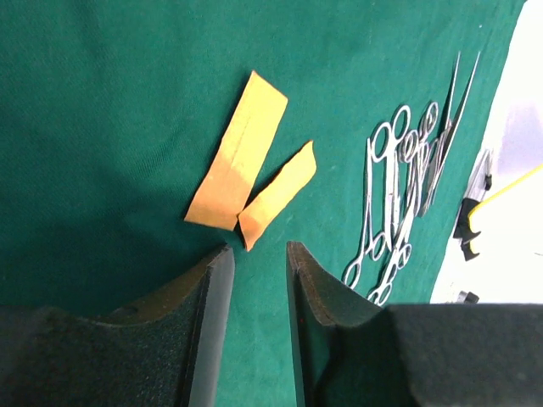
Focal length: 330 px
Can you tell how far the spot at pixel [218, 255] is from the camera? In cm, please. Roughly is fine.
12 centimeters

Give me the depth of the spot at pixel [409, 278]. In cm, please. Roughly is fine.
41 centimeters

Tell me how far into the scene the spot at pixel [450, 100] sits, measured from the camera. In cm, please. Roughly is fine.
30 centimeters

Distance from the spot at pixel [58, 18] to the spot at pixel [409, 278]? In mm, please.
424 millimeters

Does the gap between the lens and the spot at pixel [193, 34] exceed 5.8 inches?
No

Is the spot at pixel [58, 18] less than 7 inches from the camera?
Yes

